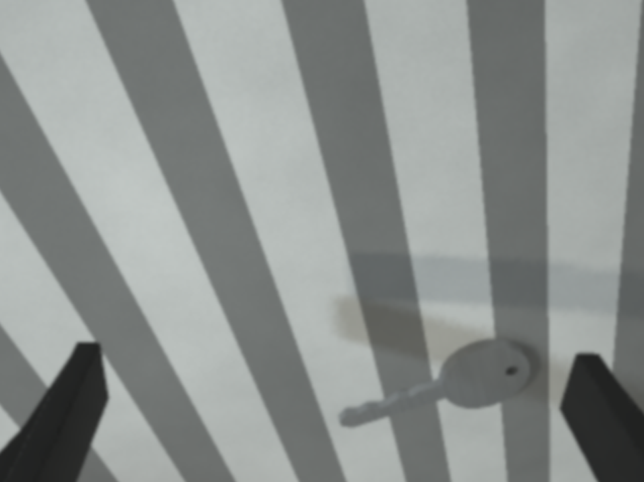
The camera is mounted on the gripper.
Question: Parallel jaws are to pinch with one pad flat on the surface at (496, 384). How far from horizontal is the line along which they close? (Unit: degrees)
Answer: 89

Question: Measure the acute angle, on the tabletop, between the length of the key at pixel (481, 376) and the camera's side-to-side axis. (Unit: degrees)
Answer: 10

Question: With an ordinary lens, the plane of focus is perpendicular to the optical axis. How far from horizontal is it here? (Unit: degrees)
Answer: 36

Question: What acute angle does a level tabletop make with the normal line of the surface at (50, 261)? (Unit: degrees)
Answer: 90

